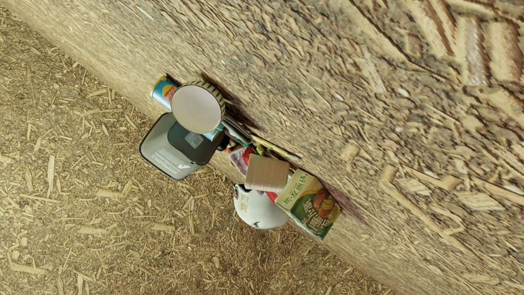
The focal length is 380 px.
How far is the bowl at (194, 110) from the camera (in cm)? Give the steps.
Edge pixels: (171, 107), (225, 107)
Real span ≈ 11.7 cm
Span in pixels = 225 - 171 = 54 px
Distance from the camera = focal length · real span / span in pixels = 380 · 11.7 / 54 = 82.3 cm
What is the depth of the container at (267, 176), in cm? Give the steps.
Edge pixels: (246, 170), (288, 178)
Real span ≈ 11.5 cm
Span in pixels = √((288 - 246)² + (178 - 170)²) = 43 px
Distance from the camera = focal length · real span / span in pixels = 380 · 11.5 / 43 = 101.6 cm
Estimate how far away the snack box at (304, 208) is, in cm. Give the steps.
Edge pixels: (285, 184), (335, 221)
Real span ≈ 17.1 cm
Span in pixels = √((335 - 285)² + (221 - 184)²) = 62 px
Distance from the camera = focal length · real span / span in pixels = 380 · 17.1 / 62 = 104.8 cm
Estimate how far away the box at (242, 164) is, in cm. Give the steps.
Edge pixels: (246, 147), (275, 205)
Real span ≈ 20.1 cm
Span in pixels = √((275 - 246)² + (205 - 147)²) = 65 px
Distance from the camera = focal length · real span / span in pixels = 380 · 20.1 / 65 = 117.5 cm
